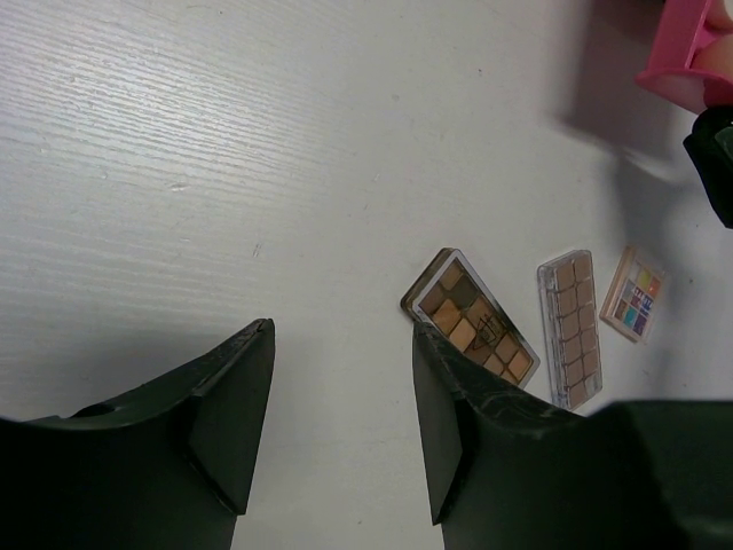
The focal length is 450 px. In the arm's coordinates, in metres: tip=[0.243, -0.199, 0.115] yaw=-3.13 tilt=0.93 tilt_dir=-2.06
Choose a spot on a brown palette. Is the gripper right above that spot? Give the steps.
Brown palette: pixel (470, 319)
Spot straight below the gripper: (243, 293)
Error right in the picture ≈ 0.155 m
Error up in the picture ≈ -0.028 m
Picture right, in the arm's axes = (cos(yaw), sin(yaw)) = (cos(-3.13), sin(-3.13)) = (-1.000, -0.012)
Picture up, in the arm's axes = (-sin(yaw), cos(yaw)) = (0.012, -1.000)
Move = error right · picture right + error up · picture up = 0.155 · (-1.000, -0.012) + (-0.028) · (0.012, -1.000) = (-0.155, 0.026) m
Goal = tip + move = (0.243, -0.199) + (-0.155, 0.026) = (0.088, -0.173) m
Distance to move = √((-0.155)² + 0.026²) = 0.157 m
Lined up (within 0.02 m)? 0.157 ≥ 0.02, so no
